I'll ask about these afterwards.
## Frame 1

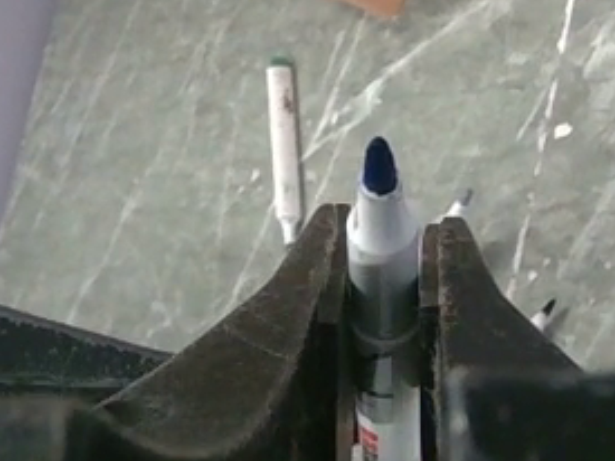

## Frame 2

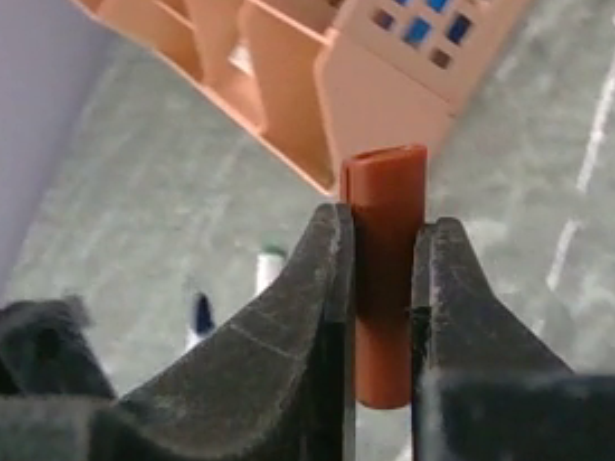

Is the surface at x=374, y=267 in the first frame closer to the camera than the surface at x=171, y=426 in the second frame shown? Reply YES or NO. NO
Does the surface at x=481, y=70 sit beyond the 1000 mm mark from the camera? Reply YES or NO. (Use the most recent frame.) NO
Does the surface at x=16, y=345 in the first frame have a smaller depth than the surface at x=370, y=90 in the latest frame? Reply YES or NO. YES
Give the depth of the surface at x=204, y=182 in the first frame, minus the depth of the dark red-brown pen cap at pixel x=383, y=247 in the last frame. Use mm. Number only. 442
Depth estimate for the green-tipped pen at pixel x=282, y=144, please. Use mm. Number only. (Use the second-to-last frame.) 518
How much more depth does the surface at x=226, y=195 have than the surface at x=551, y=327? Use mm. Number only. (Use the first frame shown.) 184
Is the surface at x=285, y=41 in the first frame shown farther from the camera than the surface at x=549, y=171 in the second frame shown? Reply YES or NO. YES
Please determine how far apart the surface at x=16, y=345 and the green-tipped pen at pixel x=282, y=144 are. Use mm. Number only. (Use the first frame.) 355
